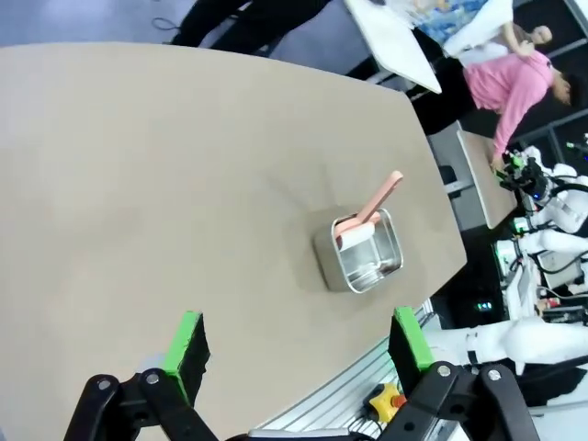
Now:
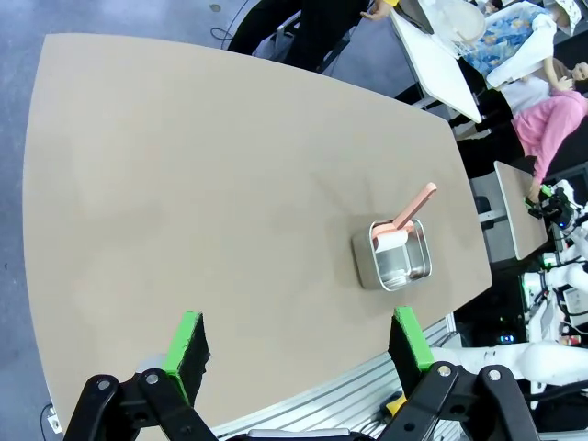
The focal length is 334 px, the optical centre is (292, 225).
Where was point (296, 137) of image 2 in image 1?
[240, 132]
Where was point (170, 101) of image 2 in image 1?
[94, 111]
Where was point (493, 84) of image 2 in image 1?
[450, 52]
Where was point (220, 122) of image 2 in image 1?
[152, 127]
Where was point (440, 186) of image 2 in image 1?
[405, 170]
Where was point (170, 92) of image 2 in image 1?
[93, 100]
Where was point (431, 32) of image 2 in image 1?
[382, 3]
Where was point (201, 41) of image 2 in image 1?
[146, 36]
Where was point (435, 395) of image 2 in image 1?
on the gripper
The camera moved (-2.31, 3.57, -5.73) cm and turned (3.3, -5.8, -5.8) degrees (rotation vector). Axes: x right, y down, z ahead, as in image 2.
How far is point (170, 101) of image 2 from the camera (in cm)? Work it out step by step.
In image 1: (94, 111)
Lens distortion: too large to triangulate
Estimated depth ≈ 46.0 cm
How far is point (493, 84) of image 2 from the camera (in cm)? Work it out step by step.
In image 1: (450, 52)
Lens distortion: too large to triangulate
Estimated depth ≈ 155.5 cm
